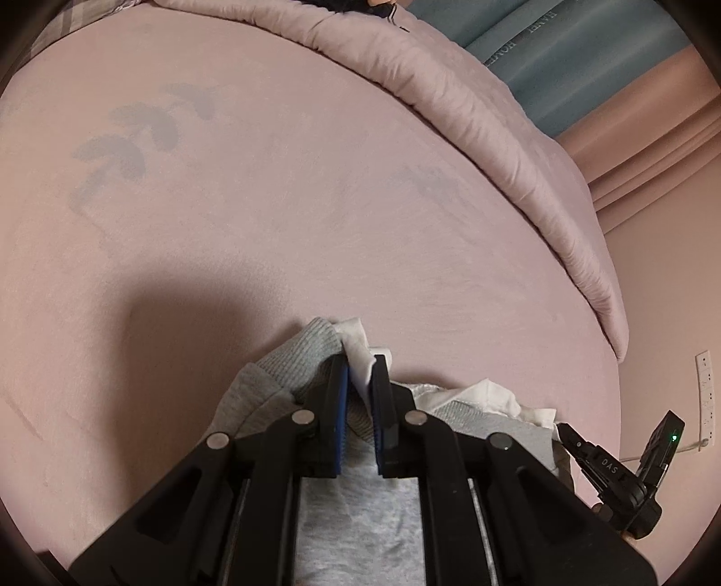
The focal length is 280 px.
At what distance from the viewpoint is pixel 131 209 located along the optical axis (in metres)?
0.110

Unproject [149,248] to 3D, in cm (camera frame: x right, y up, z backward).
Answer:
(-11.0, 2.5, -11.2)

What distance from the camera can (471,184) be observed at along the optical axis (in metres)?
0.326

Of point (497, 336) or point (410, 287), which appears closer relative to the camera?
point (410, 287)

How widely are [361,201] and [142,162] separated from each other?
164 millimetres

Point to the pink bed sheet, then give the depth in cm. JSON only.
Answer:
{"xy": [271, 203], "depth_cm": 16.2}

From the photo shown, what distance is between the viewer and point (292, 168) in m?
0.181

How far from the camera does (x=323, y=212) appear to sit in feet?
0.594

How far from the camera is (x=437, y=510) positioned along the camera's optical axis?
0.042 metres

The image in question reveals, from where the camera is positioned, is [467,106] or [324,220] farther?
[467,106]

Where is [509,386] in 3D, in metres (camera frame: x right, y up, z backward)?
(0.138, -0.084, -0.223)

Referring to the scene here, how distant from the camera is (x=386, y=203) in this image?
0.219m

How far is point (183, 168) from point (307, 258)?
0.103 meters

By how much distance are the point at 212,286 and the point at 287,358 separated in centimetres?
5.3

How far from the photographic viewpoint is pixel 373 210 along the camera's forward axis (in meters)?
0.208

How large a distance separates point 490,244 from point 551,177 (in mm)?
445

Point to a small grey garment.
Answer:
(356, 519)

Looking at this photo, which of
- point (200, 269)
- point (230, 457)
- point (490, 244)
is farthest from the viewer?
point (490, 244)

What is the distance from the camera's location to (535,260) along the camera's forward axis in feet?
1.193
